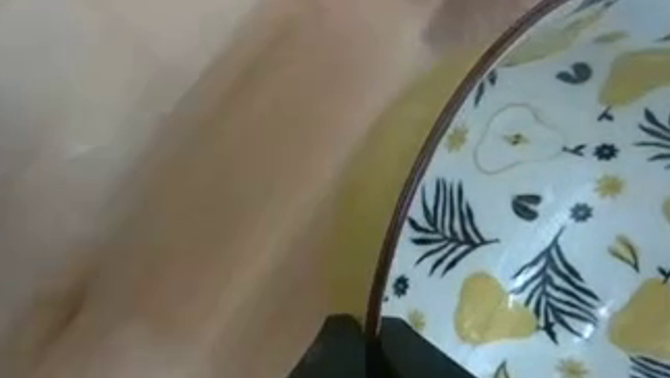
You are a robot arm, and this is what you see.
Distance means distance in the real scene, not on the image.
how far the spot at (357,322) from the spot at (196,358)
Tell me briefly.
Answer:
Just about 0.077m.
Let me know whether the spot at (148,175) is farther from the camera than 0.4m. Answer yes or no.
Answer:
No
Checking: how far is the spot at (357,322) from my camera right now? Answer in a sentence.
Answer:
Its depth is about 0.103m.
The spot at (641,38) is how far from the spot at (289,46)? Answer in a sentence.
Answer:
I'd say 0.085m.
